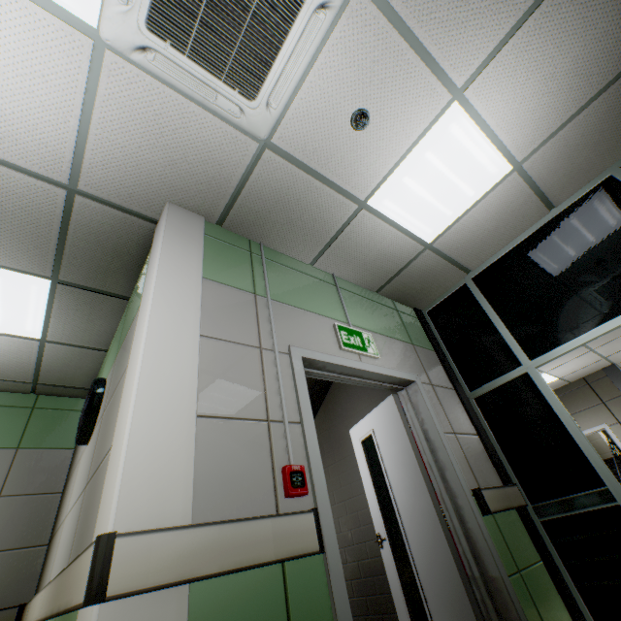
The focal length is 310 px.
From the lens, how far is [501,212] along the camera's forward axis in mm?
3143

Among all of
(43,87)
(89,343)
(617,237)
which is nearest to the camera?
(43,87)

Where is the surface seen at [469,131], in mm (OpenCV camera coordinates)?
(1243, -1403, 2434)

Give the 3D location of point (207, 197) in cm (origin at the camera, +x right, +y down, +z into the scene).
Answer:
(-81, -89, 245)

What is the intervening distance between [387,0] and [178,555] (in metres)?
2.89

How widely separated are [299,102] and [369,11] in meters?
0.60

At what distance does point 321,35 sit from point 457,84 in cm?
103

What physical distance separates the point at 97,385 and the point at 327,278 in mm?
2338

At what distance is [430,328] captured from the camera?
13.2 ft

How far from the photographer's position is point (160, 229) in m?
2.27

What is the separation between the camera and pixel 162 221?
7.56 ft

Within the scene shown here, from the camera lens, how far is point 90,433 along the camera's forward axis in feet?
8.55

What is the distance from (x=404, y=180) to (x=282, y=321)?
62.7 inches

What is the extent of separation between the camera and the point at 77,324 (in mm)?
3244

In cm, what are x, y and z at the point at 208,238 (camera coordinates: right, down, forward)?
(-82, -58, 248)

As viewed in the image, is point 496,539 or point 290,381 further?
point 496,539

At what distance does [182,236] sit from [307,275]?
1.21 m

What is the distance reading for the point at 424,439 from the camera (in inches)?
109

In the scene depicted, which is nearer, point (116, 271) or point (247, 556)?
point (247, 556)

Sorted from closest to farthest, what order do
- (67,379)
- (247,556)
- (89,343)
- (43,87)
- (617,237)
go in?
1. (247,556)
2. (43,87)
3. (617,237)
4. (89,343)
5. (67,379)

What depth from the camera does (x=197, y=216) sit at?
8.27ft

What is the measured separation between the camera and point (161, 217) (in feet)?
7.99
